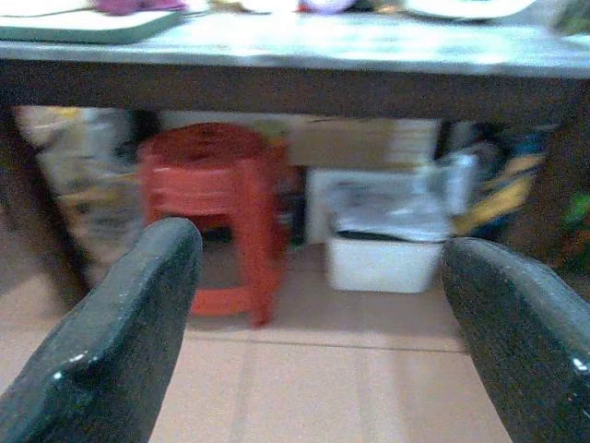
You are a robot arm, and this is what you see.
What's the camera depth reading for the spot at (482,309) in centimeters? Roughly is fine. Write numbers in words. Eight centimetres
Taking the spot at (499,307) as the reference, how far behind it is the spot at (325,54) in depth in centimeters? Roughly is fine. Write numbers in words. Forty-two centimetres
How far does the camera sit from the spot at (224,134) in centimeters? Roughly is fine. Write numbers in words. Ninety centimetres
For the spot at (224,155) and the spot at (29,363), which is farther from the camera? The spot at (224,155)
How much distance separates the camera from the spot at (248,71) in centimeters? Roughly is fine. Write numbers in words. Fifty-four centimetres
